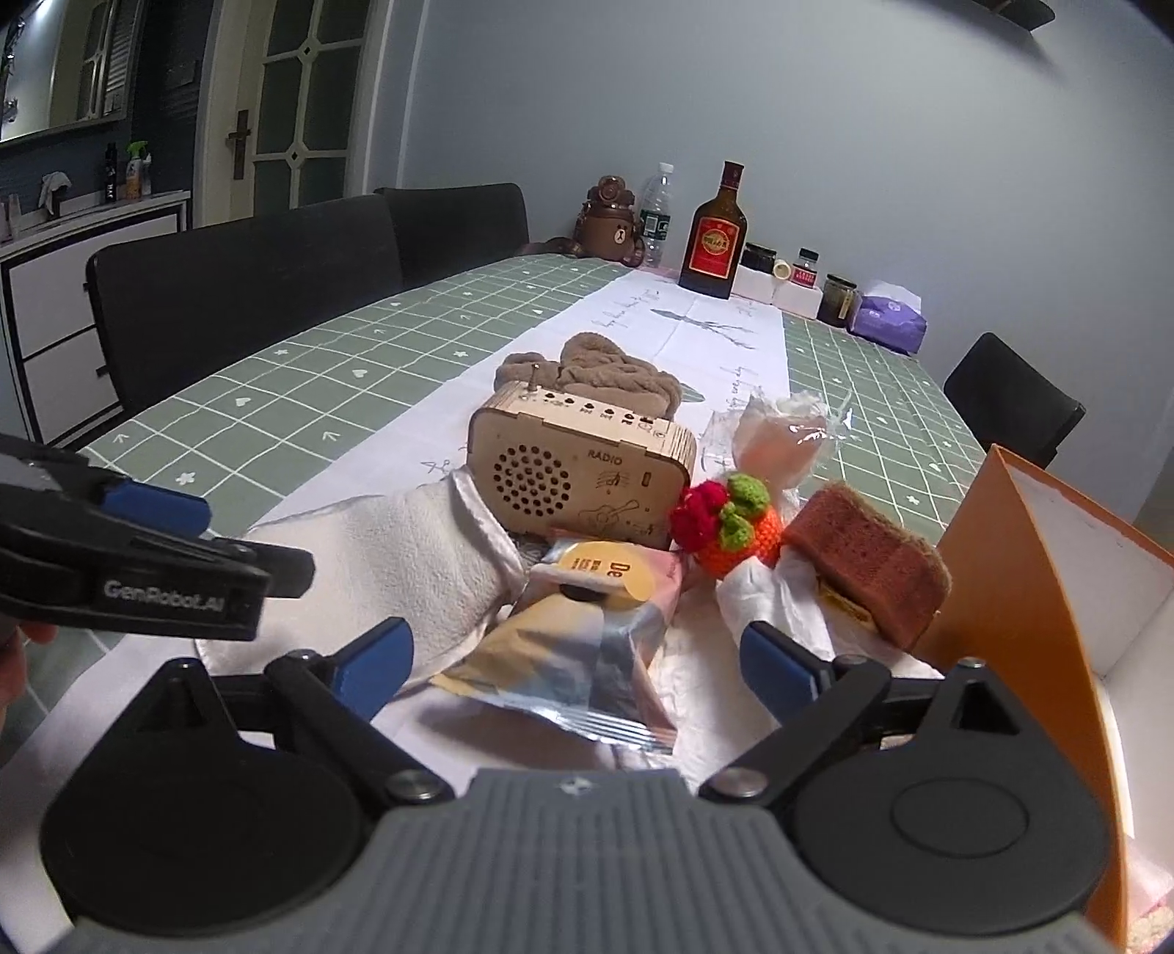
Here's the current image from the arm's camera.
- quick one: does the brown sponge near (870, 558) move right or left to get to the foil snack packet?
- left
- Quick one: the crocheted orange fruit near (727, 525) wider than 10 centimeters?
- no
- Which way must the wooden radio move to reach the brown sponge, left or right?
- right
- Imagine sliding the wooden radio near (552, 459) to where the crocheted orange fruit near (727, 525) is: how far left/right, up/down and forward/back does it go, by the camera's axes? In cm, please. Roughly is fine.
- 8 centimeters to the right, 3 centimeters down, 4 centimeters back
